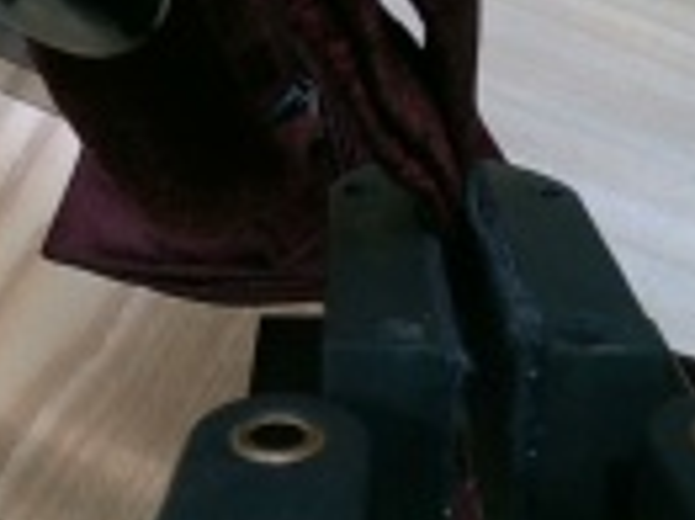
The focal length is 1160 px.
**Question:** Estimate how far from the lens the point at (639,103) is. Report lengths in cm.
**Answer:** around 25.6 centimeters

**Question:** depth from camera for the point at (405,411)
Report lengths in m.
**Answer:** around 0.078 meters

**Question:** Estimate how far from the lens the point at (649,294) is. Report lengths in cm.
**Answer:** around 24.1 centimeters

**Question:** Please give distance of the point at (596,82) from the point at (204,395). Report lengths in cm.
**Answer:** around 11.1 centimeters

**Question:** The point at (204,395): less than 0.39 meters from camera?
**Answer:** yes

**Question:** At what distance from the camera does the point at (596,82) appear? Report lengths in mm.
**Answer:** around 258 millimeters

